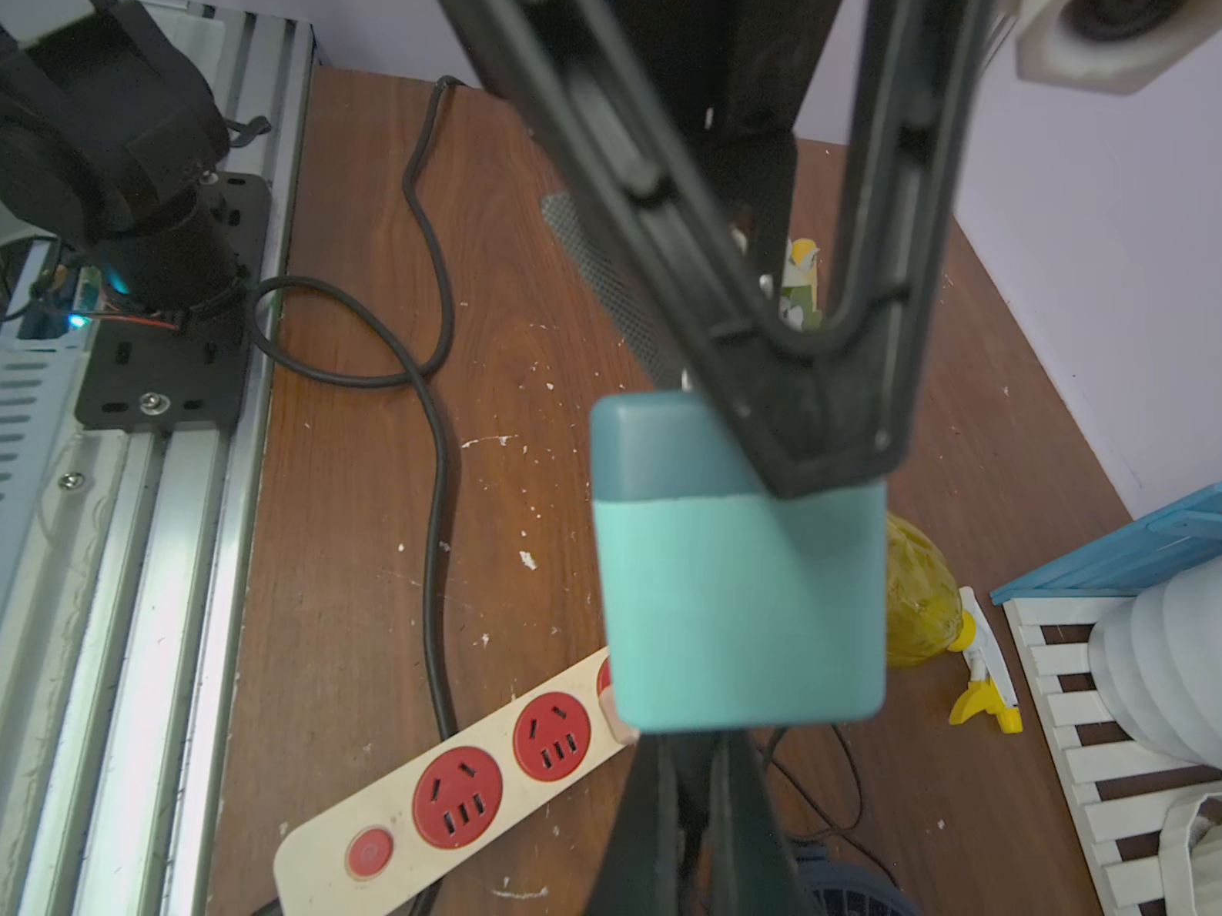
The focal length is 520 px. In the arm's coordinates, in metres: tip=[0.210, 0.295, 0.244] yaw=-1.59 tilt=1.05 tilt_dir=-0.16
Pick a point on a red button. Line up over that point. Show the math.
Red button: at (373, 844)
Going straight down, the gripper lands at: (681, 752)
Gap right in the image ≈ -0.088 m
Gap up in the image ≈ -0.022 m
Image right, in the arm's axes = (cos(yaw), sin(yaw)) = (cos(-1.59), sin(-1.59)) = (-0.019, -1.000)
Image up, in the arm's axes = (-sin(yaw), cos(yaw)) = (1.000, -0.019)
Move = gap right · image right + gap up · image up = -0.088 · (-0.019, -1.000) + (-0.022) · (1.000, -0.019) = (-0.020, 0.088) m
Goal = tip + move = (0.210, 0.295) + (-0.020, 0.088) = (0.190, 0.383) m
Distance to move = √((-0.020)² + 0.088²) = 0.090 m
Lined up already (within 0.02 m)? 0.090 ≥ 0.02, so no
